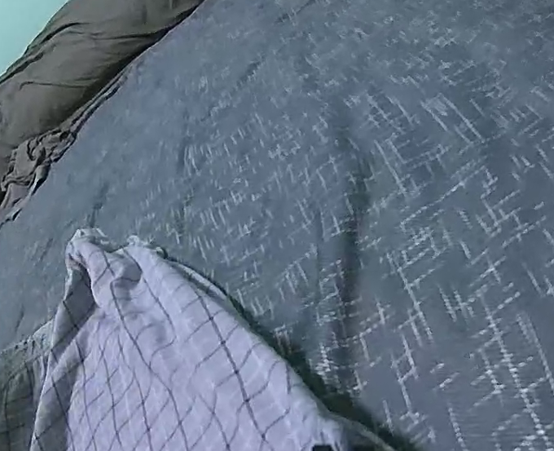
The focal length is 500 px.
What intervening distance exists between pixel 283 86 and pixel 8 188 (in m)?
0.697

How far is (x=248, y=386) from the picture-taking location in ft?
0.535

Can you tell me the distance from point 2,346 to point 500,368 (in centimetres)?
44.7

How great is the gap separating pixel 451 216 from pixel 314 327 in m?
0.063

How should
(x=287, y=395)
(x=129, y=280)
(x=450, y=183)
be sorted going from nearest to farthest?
(x=287, y=395)
(x=450, y=183)
(x=129, y=280)

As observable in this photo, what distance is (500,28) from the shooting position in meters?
0.223

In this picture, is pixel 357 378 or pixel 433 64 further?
pixel 433 64

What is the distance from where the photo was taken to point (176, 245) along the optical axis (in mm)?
288

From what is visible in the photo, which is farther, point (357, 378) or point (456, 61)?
point (456, 61)

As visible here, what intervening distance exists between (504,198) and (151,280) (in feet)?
0.557

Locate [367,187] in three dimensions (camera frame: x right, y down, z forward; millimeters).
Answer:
(37, -16, 209)

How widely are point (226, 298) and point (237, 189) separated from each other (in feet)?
0.266

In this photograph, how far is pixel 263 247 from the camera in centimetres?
23.1

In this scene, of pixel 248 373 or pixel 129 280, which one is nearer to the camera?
pixel 248 373

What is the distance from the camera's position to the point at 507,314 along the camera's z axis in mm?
129

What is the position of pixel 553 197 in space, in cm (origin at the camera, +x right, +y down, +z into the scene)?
(8.7, -1.2, 14.3)

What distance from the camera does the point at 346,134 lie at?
24.6 cm

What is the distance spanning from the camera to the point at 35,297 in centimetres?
42.9

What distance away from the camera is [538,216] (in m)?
0.144

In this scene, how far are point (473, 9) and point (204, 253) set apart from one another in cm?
20.1

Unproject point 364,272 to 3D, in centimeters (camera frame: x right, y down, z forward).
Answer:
(3.1, 1.7, 17.9)

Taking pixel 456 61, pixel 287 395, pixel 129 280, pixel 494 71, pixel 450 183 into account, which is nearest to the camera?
pixel 287 395

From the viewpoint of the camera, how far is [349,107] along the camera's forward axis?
0.861 feet
